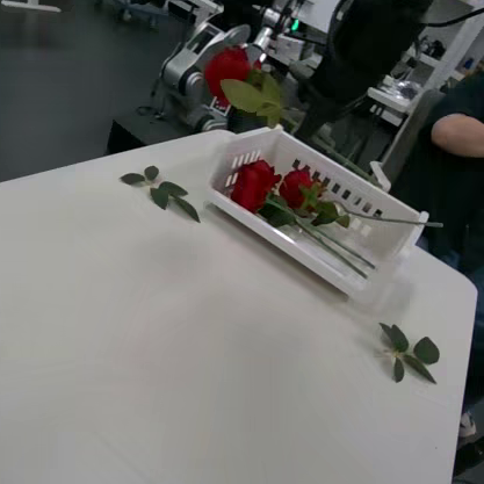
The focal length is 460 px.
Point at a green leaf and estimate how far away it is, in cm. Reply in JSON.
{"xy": [426, 351], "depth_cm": 72.3}
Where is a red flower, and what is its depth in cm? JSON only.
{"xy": [252, 186], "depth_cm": 79.5}
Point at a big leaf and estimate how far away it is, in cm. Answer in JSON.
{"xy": [243, 95], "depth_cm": 64.7}
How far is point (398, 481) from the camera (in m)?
0.516
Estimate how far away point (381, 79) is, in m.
0.556
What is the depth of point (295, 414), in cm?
53.5
